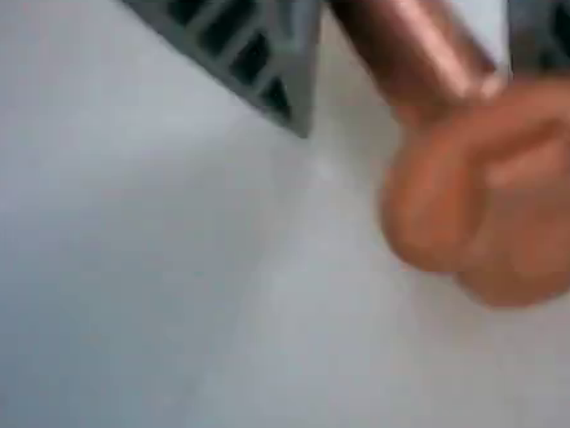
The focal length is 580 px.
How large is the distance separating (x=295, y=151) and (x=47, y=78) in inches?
2.28

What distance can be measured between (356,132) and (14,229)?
8.6cm

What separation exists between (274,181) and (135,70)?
41mm

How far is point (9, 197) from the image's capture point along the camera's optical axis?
142 mm

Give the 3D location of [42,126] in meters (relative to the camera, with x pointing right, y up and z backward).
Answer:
(-0.055, 0.020, -0.137)

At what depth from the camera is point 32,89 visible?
13.4 cm

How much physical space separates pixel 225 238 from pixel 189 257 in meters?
0.01

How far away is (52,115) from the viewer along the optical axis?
0.14m

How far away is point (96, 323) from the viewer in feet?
0.51

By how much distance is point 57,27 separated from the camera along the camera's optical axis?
0.13m

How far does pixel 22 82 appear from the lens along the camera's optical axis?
0.436ft

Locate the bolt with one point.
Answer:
(503, 198)

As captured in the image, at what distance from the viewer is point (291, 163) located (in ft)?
0.47

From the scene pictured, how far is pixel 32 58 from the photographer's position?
0.431 feet

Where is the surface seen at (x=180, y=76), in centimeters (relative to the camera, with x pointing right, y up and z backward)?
(-2.4, 3.1, -13.4)
